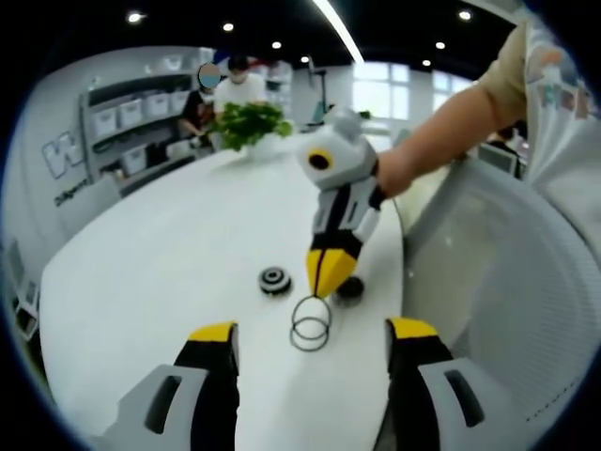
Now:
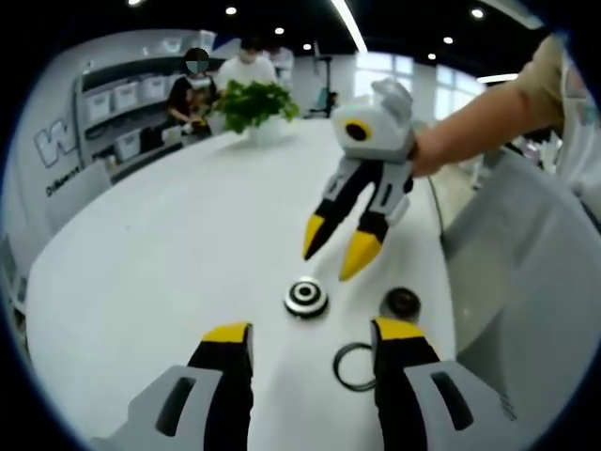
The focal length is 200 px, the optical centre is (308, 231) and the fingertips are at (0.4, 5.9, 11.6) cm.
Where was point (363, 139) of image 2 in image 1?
[326, 167]
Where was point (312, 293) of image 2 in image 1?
[277, 276]
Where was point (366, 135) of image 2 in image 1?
[328, 163]
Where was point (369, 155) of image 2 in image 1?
[333, 180]
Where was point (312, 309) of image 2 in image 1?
[278, 287]
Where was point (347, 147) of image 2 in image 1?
[313, 178]
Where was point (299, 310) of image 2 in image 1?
[269, 288]
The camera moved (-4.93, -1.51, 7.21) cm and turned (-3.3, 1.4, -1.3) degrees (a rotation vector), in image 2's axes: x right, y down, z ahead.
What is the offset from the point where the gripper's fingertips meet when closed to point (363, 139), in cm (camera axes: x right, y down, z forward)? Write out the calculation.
Match in image 1: (326, 167)
Lens distortion: too large to triangulate
Estimated depth ≈ 17.2 cm
Right of the camera ≈ 5.3 cm
Down from the camera ≈ -8.8 cm
From the fingertips = (right, down, depth) − fingertips = (5.3, -8.8, 17.2) − (0.4, 5.9, 11.6) = (4.9, -14.7, 5.6) cm
Between the fingers? no
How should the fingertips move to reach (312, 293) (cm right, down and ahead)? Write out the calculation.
Match in image 1: (277, 276)
Lens distortion: small
Corrected for the turn = (277, 276) rotated by (3.3, -1.4, 1.3) degrees = (271, 263)
Disparity in x = 271 − 312 = -41 px
Pixels from centre = 271 − 308 = -37 px
Depth = (focal length × move right − pixels from centre × move ahead) / disparity = (200 × (-4.93) − (-37) × 7.21) / (-41) = (-986 − (-266.77)) / (-41) = -719.23 / (-41) = 17.5 cm
Right of the camera ≈ 0.3 cm
Down from the camera ≈ 5.6 cm
From the fingertips = (right, down, depth) − fingertips = (0.3, 5.6, 17.5) − (0.4, 5.9, 11.6) = (-0.1, -0.3, 5.9) cm
Between the fingers? no
